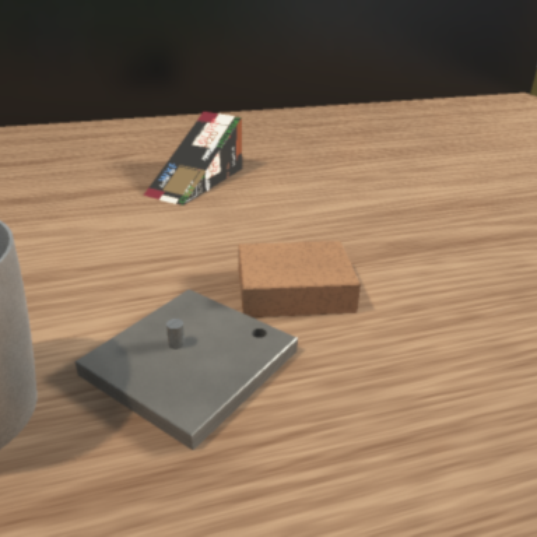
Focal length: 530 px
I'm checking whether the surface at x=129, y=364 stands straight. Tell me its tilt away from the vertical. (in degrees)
Approximately 90 degrees.
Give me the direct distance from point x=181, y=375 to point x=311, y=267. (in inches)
Approximately 4.5 inches.
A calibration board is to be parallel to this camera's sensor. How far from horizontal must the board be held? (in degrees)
Approximately 59 degrees.
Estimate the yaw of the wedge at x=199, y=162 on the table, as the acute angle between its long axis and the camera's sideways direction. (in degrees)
Approximately 63 degrees.
